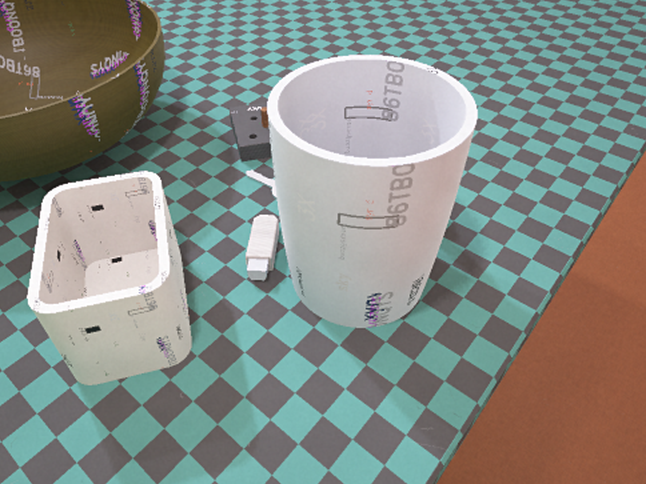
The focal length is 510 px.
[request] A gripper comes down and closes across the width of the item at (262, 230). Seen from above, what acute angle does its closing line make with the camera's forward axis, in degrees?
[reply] approx. 87°
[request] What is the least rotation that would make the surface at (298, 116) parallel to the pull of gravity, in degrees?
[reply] approx. 1°
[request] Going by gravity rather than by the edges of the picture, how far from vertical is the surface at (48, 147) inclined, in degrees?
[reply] approx. 16°
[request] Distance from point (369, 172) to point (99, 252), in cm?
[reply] approx. 20.7 centimeters
